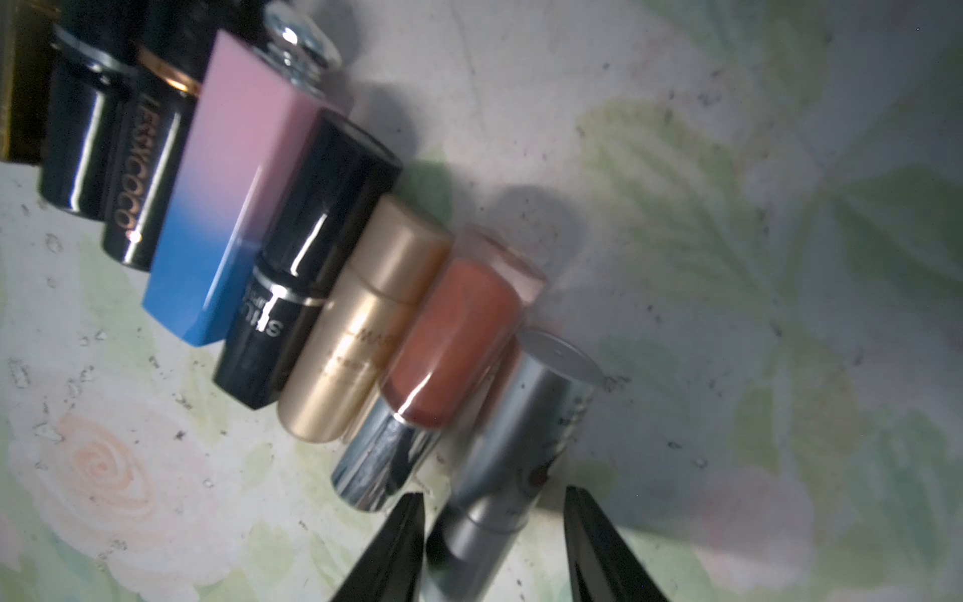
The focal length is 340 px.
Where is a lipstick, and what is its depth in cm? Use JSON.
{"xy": [486, 285], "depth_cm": 7.2}
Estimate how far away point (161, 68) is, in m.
0.074
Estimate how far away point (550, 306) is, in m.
0.089
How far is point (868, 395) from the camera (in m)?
0.080
